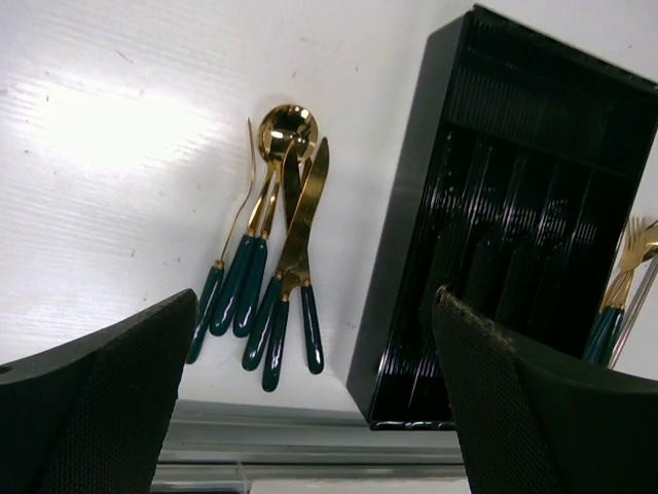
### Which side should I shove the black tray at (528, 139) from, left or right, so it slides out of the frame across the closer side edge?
left

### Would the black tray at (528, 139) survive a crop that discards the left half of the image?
yes

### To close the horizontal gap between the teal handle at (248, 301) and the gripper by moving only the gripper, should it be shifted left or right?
left

